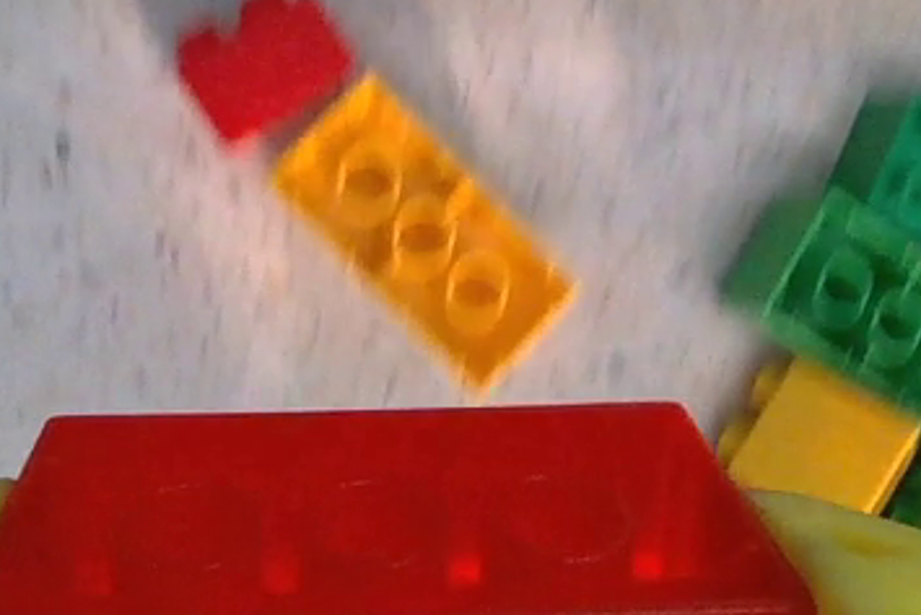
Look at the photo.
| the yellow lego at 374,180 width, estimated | 1.2 inches. |
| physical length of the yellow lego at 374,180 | 2.5 inches. |
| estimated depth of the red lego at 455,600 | 2.8 inches. |
